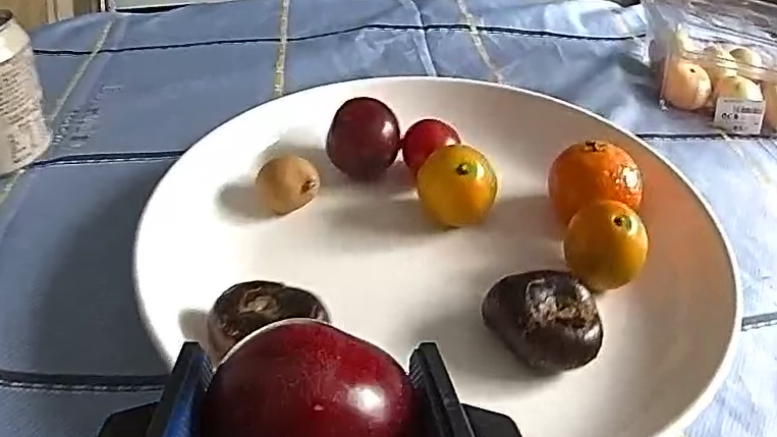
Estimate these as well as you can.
[request] Is the dark brown round fruit @ column 362, row 144 narrow enough for gripper fingers that max out at 0.08 m?
[reply] Yep
[request] which way does the orange @ column 605, row 239 need to move to get to the white oval plate @ column 401, row 281? left or right?
[reply] left
[request] Tell me the move, in the camera's own directions (left/right, up/down, forward/back), that brings the white oval plate @ column 401, row 281 to where the dark brown round fruit @ column 362, row 144 is. Report lengths in metres. Use signs: + is left and up and forward.
[reply] (0.014, 0.063, 0.041)
